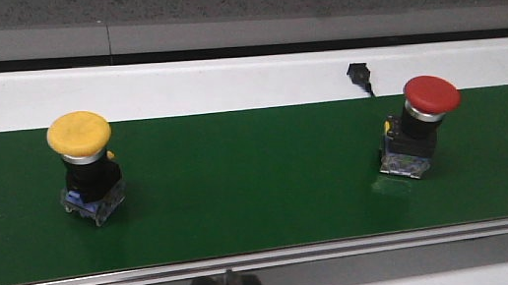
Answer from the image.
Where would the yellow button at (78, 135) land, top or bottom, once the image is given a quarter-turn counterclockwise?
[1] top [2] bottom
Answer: 2
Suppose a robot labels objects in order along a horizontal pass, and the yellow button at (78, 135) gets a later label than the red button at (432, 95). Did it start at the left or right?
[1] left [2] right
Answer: 2
